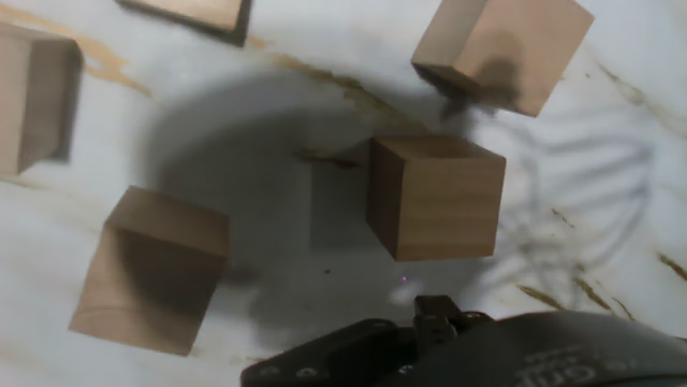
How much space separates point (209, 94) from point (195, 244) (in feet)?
0.29

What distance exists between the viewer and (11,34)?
191 mm

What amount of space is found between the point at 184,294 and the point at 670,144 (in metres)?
0.35

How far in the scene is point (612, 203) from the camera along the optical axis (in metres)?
0.37

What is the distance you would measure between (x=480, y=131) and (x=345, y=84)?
0.320 feet

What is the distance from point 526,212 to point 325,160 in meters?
0.15

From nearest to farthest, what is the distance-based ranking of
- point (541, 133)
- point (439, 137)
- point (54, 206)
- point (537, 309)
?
point (54, 206) < point (439, 137) < point (541, 133) < point (537, 309)

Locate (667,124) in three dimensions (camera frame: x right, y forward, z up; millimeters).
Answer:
(231, 356, 52)

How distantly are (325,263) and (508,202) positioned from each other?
13.6cm

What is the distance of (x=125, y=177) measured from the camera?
0.27 m

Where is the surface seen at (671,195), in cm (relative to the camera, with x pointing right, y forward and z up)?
(24.9, 37.8, 0.0)

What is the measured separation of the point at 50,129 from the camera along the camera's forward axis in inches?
9.44

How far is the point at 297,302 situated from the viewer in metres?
0.33

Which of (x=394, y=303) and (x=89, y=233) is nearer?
(x=89, y=233)

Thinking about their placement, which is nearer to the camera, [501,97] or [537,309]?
[501,97]

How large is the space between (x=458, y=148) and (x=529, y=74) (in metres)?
0.06

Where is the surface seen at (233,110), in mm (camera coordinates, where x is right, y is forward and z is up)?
(-67, 278, 49)

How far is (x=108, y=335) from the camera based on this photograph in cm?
23.4

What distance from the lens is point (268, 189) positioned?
11.69 inches

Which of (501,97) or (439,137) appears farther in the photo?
(439,137)

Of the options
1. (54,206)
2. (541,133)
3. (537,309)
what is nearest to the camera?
(54,206)

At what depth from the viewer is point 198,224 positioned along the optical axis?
26.4 centimetres

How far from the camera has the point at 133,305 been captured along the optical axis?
233 mm
